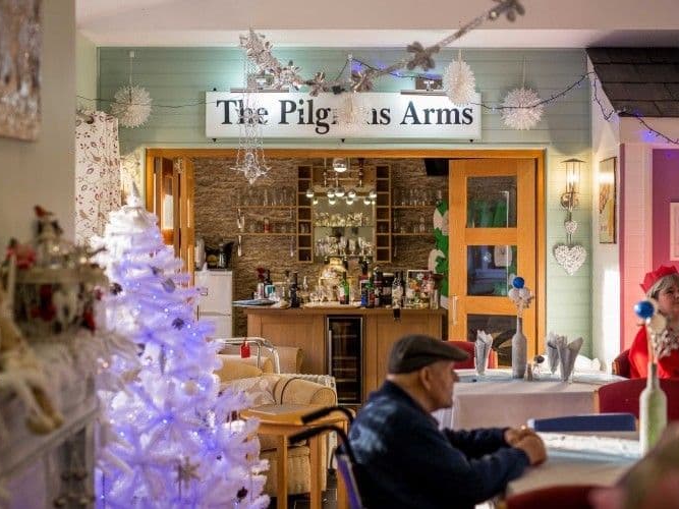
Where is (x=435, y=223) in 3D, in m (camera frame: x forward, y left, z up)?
(11.56, -1.14, 0.37)

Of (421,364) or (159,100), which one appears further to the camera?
(159,100)

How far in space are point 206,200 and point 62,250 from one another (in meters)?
10.4

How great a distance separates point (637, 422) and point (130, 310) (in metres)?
2.52

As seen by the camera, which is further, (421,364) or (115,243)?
(115,243)

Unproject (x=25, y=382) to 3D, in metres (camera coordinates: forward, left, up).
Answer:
(2.49, 0.80, -0.33)

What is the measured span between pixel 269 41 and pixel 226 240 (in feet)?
19.8

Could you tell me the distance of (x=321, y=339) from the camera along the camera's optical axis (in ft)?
32.1

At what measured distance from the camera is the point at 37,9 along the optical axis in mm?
3479

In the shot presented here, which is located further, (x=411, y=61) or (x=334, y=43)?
(x=334, y=43)

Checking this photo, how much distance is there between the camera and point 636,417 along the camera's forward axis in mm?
4746

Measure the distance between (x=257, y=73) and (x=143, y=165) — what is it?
1.25 meters

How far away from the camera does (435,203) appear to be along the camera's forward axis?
1344 cm

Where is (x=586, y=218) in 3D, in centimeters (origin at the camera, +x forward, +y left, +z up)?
(824, -210, 31)

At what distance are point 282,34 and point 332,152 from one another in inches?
44.8

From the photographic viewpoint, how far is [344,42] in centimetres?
797

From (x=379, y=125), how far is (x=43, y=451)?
5.75 m

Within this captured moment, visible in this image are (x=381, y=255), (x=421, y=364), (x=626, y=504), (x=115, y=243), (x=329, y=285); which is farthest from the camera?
(x=381, y=255)

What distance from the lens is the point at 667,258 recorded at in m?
7.67

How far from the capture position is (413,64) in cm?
493

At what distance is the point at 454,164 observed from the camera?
871 cm

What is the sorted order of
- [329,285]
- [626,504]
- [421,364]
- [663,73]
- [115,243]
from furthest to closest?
1. [329,285]
2. [663,73]
3. [115,243]
4. [421,364]
5. [626,504]

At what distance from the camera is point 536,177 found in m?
8.43
